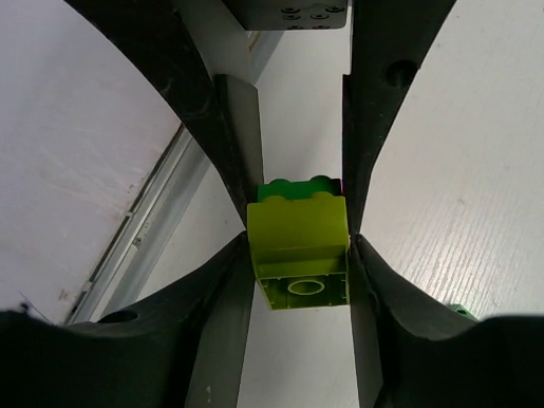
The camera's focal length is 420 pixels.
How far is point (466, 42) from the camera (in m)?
0.37
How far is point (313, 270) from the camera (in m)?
0.14
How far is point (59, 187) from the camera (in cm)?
35.0
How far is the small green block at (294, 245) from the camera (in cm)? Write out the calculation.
Actual size ≈ 3.1 cm
Edge pixels: (250, 248), (347, 242)
Size in the image = √((347 - 250)² + (248 - 242)²) = 97 px
Distance = focal length × actual size / size in the image = 420 × 3.1 / 97 = 13.4 cm
